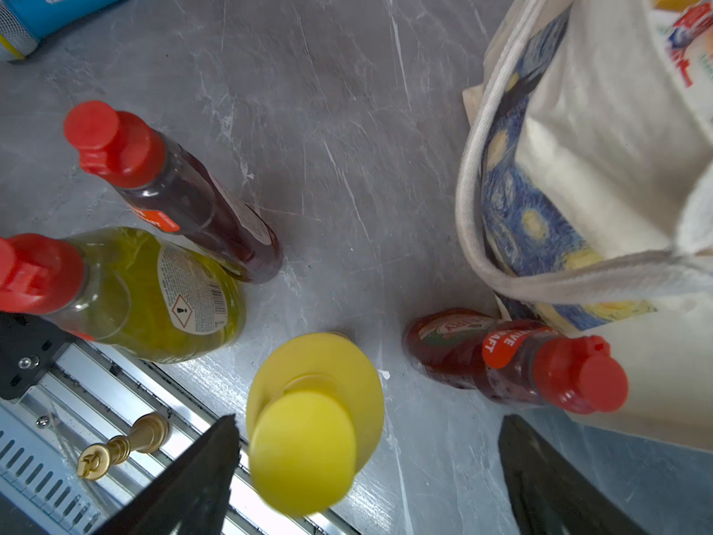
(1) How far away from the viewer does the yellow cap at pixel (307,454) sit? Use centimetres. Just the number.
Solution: 7.7
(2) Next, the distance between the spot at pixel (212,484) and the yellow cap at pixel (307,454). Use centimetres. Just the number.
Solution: 3.0
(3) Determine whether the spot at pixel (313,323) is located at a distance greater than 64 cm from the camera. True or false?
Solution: False.
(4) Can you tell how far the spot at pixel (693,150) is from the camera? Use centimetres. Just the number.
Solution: 7.9
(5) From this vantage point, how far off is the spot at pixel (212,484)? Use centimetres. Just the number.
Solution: 8.4
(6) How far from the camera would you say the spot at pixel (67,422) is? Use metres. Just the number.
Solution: 0.291
